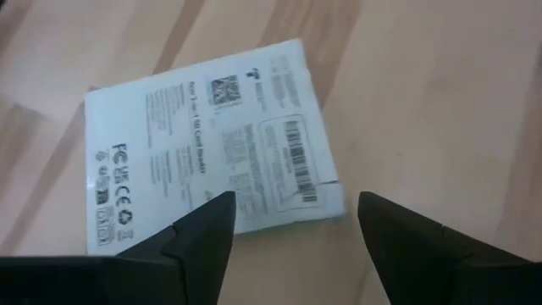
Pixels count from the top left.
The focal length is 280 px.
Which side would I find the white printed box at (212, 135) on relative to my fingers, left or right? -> Left.
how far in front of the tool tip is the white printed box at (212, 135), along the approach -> ~2 cm.
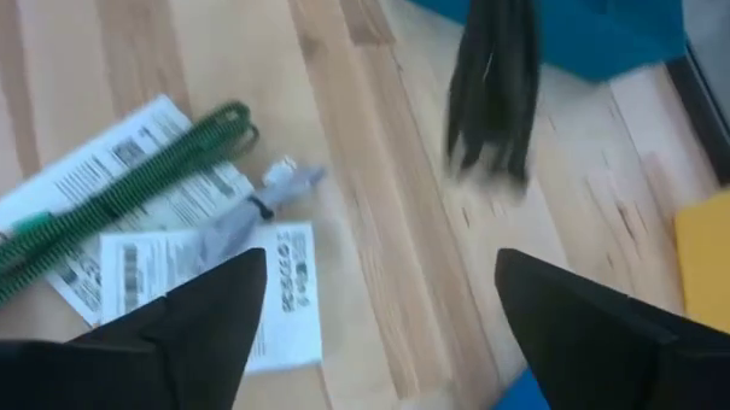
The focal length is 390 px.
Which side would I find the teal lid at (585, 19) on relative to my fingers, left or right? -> Right.
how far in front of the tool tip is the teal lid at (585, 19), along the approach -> ~25 cm.
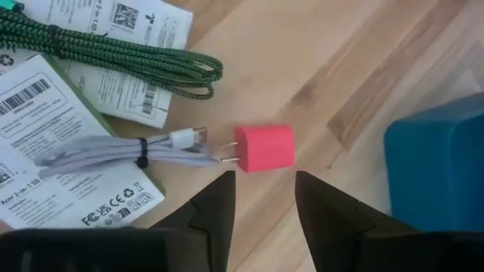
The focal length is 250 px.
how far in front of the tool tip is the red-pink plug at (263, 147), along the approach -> ~7 cm.
